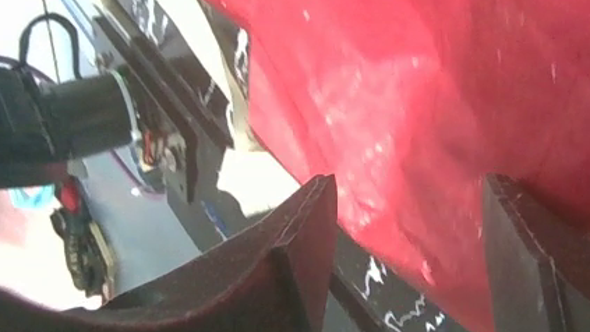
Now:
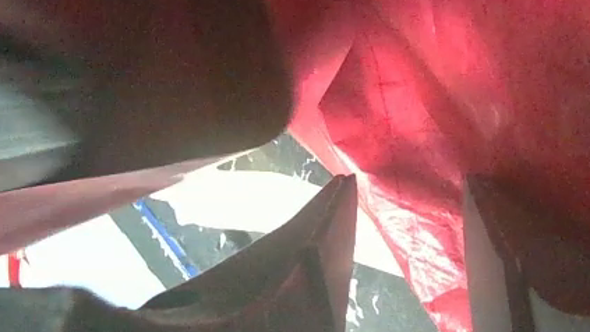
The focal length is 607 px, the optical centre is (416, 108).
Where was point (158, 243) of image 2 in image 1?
hidden
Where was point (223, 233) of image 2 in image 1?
hidden
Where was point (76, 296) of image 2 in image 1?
on the gripper
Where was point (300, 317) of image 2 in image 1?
on the gripper
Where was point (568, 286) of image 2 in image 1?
on the gripper
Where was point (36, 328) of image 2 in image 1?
on the gripper
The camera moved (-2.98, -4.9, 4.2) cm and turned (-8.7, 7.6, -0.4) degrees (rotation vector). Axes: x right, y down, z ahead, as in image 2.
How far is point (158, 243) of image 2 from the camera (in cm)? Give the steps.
Match in image 1: hidden, so can't triangulate
Estimated depth ≈ 38.0 cm
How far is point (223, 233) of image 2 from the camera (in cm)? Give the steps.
Match in image 1: hidden, so can't triangulate
Estimated depth ≈ 30.8 cm
